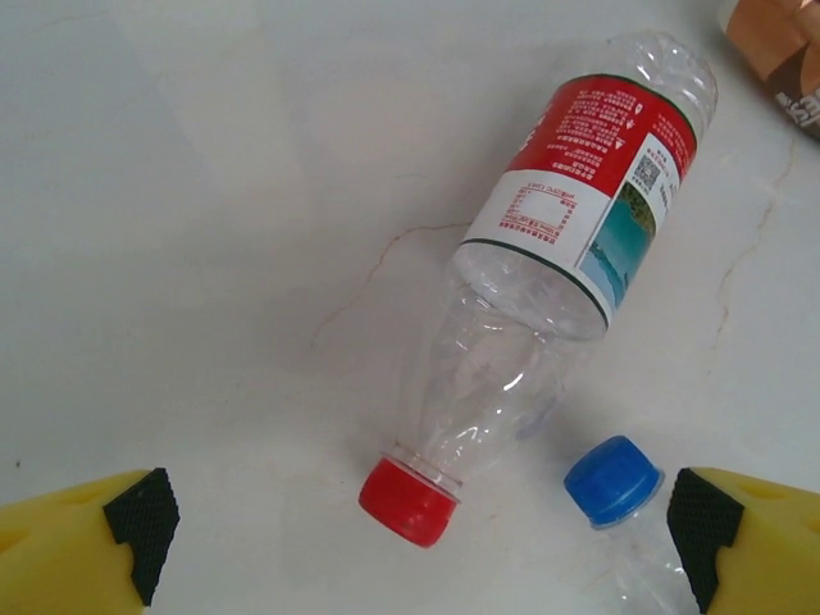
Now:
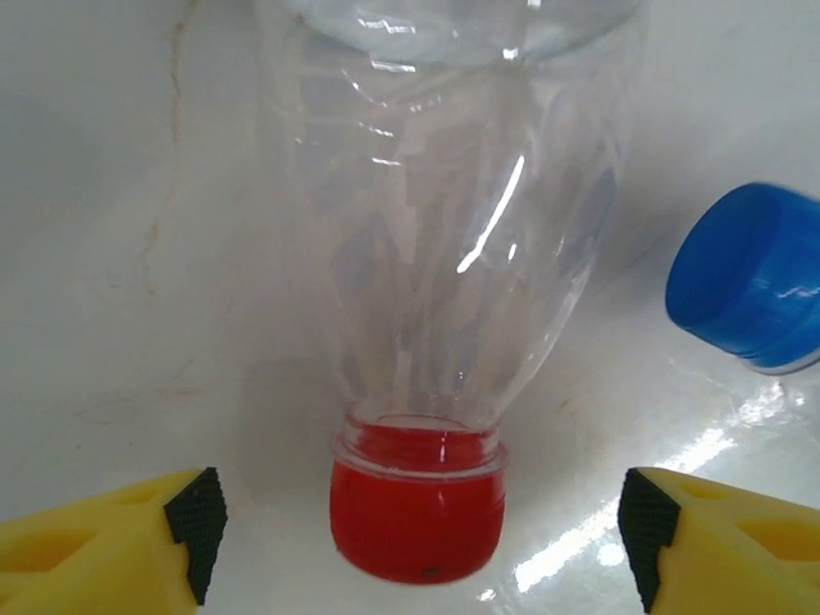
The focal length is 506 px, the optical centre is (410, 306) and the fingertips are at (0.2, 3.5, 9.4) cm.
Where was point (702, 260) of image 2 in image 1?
[585, 458]
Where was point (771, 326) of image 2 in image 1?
[601, 497]
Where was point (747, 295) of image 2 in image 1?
[594, 476]
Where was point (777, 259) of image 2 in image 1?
[611, 467]
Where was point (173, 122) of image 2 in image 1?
[370, 275]
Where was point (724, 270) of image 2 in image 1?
[590, 464]
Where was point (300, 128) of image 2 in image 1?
[444, 316]
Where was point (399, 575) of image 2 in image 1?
[387, 522]
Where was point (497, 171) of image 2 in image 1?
[509, 375]
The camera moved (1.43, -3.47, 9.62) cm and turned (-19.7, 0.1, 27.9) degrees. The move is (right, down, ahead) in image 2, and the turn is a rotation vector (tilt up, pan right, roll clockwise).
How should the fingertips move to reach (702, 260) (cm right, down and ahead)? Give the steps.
Same point in image 1: (585, 458)
Lens distortion: small
Without the rotation = (585, 458) rotated by (19.7, -0.1, -27.9) degrees = (590, 189)
Disparity in x = 590 - 702 = -112 px
Pixels from centre = 590 - 410 = 180 px
Depth = (focal length * move right - pixels from centre * move ahead) / disparity = (506 * 1.43 - 180 * 9.62) / (-112) = (723.58 - 1731.6) / (-112) = -1008.02 / (-112) = 9.0 cm
Right of the camera = (x - centre x) * depth / focal length = (702 - 410) * 9.0 / 506 = 5.2 cm
Down from the camera = (y - centre y) * depth / focal length = (260 - 306) * 9.0 / 506 = -0.8 cm
Offset = (right, down, depth) - fingertips = (5.2, -0.8, 9.0) - (0.2, 3.5, 9.4) = (5.0, -4.3, -0.4) cm
Would closing now pinch that exact spot? no
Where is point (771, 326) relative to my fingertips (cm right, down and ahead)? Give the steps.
Same point in image 1: (601, 497)
Lens distortion: small
Without the rotation = (601, 497) rotated by (19.7, -0.1, -27.9) degrees = (617, 216)
Disparity in x = 617 - 771 = -154 px
Pixels from centre = 617 - 410 = 207 px
Depth = (focal length * move right - pixels from centre * move ahead) / disparity = (506 * 1.43 - 207 * 9.62) / (-154) = (723.58 - 1991.34) / (-154) = -1267.76 / (-154) = 8.2 cm
Right of the camera = (x - centre x) * depth / focal length = (771 - 410) * 8.2 / 506 = 5.9 cm
Down from the camera = (y - centre y) * depth / focal length = (326 - 306) * 8.2 / 506 = 0.3 cm
Offset = (right, down, depth) - fingertips = (5.9, 0.3, 8.2) - (0.2, 3.5, 9.4) = (5.7, -3.2, -1.2) cm
Would closing now pinch that exact spot? no
